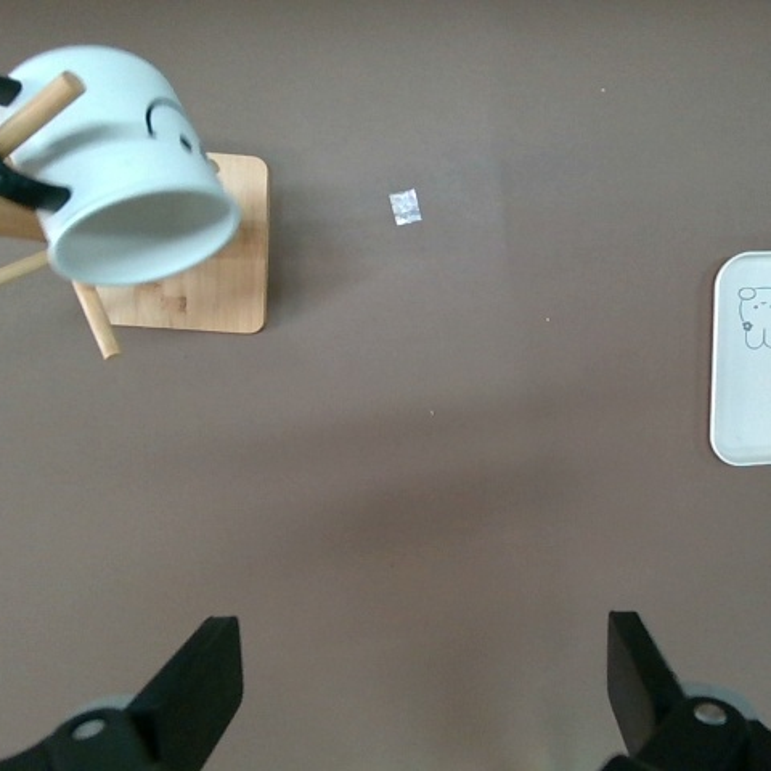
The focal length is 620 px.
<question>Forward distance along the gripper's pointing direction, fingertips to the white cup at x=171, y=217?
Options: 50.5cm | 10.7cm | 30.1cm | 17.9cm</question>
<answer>17.9cm</answer>
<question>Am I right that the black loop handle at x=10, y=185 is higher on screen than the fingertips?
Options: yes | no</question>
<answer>yes</answer>
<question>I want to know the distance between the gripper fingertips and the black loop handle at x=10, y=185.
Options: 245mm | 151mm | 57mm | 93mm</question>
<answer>245mm</answer>
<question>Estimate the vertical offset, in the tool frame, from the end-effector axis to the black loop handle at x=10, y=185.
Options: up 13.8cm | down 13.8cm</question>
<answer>up 13.8cm</answer>
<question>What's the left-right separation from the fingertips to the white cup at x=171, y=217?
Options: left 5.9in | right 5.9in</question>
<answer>left 5.9in</answer>
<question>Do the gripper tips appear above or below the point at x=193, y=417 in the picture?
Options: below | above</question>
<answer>below</answer>
